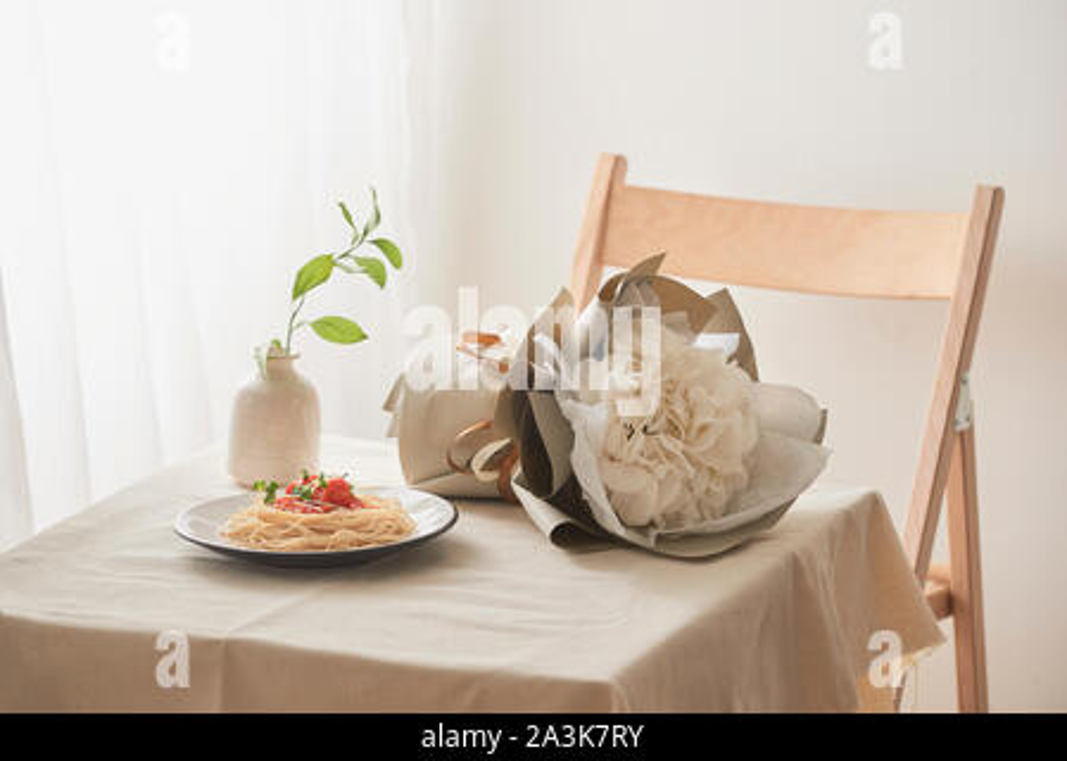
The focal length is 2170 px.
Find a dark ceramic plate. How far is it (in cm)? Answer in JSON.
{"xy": [224, 507], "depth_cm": 177.5}
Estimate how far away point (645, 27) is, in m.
2.764
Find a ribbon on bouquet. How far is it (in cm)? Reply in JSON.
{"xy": [481, 431], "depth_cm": 184.0}
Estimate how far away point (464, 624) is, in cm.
155.0
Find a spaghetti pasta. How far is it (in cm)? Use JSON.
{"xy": [319, 526], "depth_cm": 167.5}
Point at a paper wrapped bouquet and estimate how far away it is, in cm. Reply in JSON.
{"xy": [645, 424], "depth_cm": 171.9}
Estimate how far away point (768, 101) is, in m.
2.668
